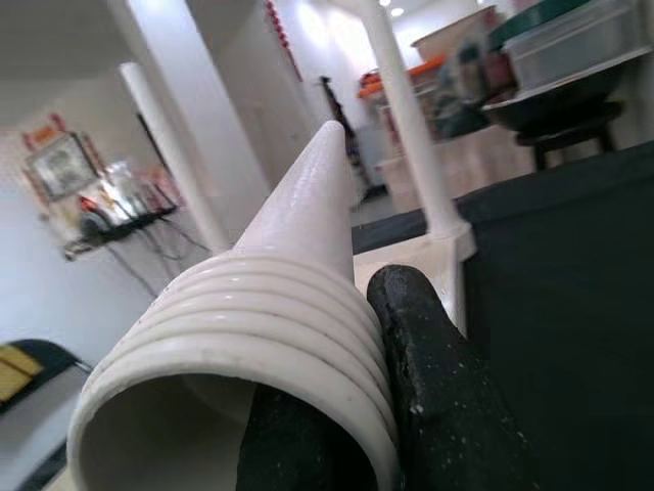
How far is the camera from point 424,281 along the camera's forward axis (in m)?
0.087

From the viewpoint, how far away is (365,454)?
0.060 metres

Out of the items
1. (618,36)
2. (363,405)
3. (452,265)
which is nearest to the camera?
(363,405)

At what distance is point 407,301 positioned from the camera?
0.075 meters

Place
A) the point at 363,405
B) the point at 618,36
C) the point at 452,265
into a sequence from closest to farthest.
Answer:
the point at 363,405 → the point at 452,265 → the point at 618,36

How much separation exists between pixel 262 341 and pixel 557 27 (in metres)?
1.149

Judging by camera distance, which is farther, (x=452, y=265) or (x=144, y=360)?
(x=452, y=265)

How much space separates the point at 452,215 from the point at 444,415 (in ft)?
1.751

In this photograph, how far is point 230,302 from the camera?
2.61 inches

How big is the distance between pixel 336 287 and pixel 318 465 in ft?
0.088

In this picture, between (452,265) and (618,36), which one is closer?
(452,265)

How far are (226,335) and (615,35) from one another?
1210mm

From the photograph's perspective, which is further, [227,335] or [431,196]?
[431,196]

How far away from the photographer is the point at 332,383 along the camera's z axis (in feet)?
0.192

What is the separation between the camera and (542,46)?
0.971m

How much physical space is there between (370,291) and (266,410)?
3.8cm

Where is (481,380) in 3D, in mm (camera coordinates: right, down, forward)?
(24, 21, 63)

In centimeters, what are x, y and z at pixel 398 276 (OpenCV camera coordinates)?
(1.5, 0.7, 8.7)

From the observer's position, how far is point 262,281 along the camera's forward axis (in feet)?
0.217

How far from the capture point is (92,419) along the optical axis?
0.065 m

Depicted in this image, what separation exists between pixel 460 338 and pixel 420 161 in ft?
1.671

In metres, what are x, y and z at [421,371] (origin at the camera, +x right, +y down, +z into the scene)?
(0.014, 0.019, 0.062)

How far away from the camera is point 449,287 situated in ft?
1.384
